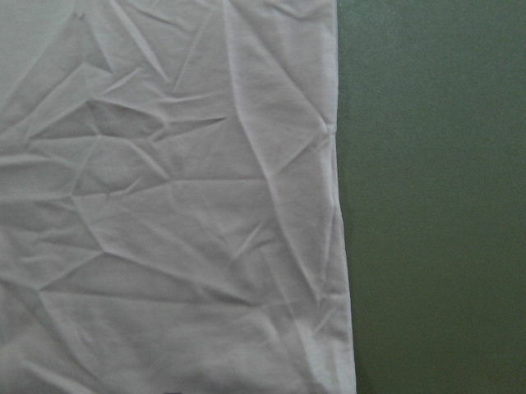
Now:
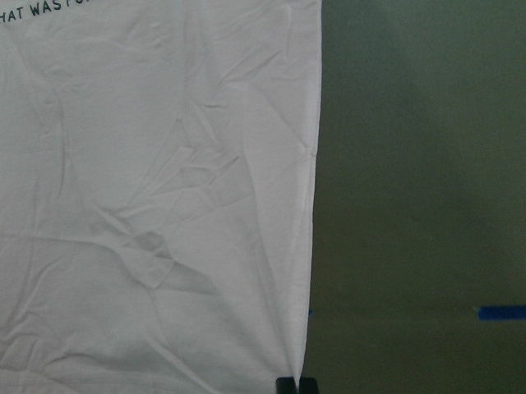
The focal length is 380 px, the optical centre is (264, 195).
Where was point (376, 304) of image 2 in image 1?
out of view
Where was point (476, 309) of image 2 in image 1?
out of view
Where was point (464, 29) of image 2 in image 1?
out of view
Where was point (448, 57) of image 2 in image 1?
out of view
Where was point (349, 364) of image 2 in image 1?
out of view
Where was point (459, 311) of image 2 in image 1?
out of view
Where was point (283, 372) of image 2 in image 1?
out of view
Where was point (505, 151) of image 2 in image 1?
out of view
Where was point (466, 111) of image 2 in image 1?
out of view
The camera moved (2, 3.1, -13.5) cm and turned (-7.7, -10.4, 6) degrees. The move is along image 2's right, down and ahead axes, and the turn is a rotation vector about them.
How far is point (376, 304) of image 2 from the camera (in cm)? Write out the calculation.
Match in image 1: out of view, so can't triangulate
Depth by eye ≈ 28.5 cm
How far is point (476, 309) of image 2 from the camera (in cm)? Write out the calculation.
Match in image 1: out of view, so can't triangulate
Depth by eye ≈ 27.1 cm
